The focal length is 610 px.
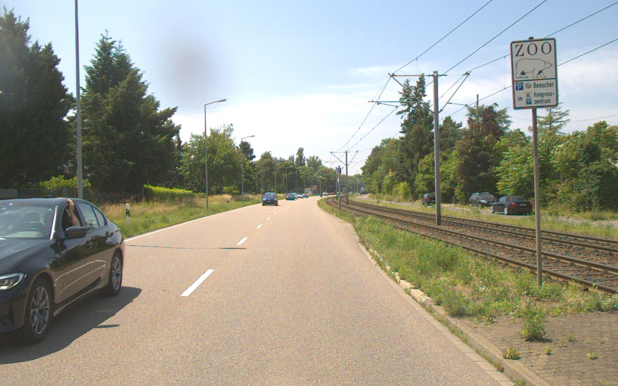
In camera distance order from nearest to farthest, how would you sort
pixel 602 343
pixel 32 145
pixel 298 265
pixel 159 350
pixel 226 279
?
pixel 602 343 → pixel 159 350 → pixel 226 279 → pixel 298 265 → pixel 32 145

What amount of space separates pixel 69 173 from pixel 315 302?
4743cm

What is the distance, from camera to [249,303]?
28.5 feet

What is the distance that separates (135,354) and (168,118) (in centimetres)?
5498

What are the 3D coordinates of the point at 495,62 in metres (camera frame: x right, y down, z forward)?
(2.64, -1.75, 8.65)

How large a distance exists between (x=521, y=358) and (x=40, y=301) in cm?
495

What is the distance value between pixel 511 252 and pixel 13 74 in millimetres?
24172

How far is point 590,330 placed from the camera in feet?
21.0

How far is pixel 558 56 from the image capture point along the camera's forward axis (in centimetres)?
843

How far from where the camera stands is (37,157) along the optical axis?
3353 centimetres

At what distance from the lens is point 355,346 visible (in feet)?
20.6

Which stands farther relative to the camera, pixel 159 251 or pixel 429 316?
pixel 159 251

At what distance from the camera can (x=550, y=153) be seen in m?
44.3

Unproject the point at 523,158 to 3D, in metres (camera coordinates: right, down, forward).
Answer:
(16.56, -2.55, 47.38)

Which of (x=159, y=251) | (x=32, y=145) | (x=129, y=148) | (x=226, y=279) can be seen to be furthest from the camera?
(x=129, y=148)

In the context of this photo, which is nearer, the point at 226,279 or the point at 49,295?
the point at 49,295

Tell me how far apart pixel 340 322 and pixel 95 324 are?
296 centimetres

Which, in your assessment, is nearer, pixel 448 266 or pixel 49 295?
pixel 49 295

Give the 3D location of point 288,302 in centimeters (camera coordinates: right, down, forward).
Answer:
(-30, 150, 872)

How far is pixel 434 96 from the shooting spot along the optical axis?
30.5m

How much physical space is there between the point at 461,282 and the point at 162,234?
55.2 ft

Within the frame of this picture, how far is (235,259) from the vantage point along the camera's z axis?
14432mm

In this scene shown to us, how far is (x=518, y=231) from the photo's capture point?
25.8 metres
